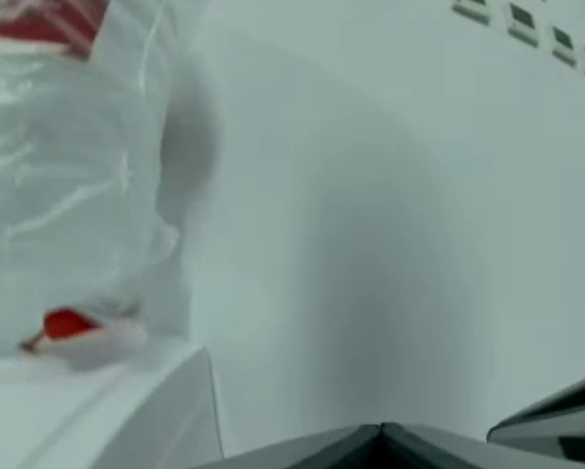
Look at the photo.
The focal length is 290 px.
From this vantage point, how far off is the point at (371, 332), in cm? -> Close to 36.0 centimeters.
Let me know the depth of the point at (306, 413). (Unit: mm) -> 343 millimeters.
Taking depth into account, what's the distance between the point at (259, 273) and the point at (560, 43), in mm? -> Just about 832 millimeters.
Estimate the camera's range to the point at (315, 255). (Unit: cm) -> 37.4 centimeters from the camera.
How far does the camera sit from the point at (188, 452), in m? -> Around 0.228 meters.
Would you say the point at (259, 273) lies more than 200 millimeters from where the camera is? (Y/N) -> Y.
